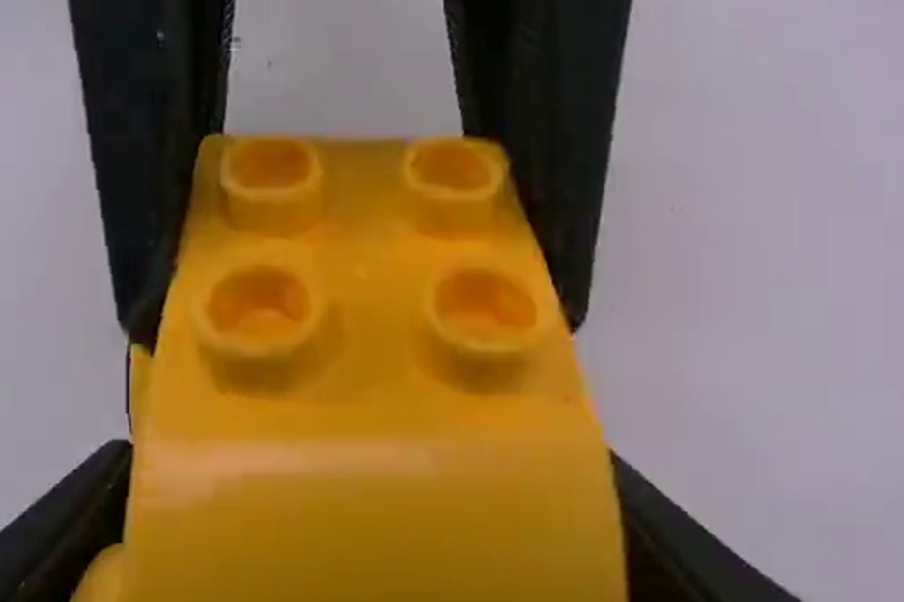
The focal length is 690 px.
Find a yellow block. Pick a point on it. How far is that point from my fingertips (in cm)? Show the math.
Where the fingertips would meet: pixel (359, 477), depth ≈ 9.5 cm
Yellow block: pixel (374, 458), depth ≈ 5.0 cm
Forward = object depth - fingertip depth = 5.0 - 9.5 = -4.5 cm
Right of the fingertips ≈ 0.1 cm
Down from the fingertips ≈ -1.8 cm
Total distance = √(forward² + right² + down²) = √((-4.5)² + 0.1² + (-1.8)²) = 4.8 cm
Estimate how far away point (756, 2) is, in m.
0.24
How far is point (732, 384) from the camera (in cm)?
12.6
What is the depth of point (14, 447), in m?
0.11
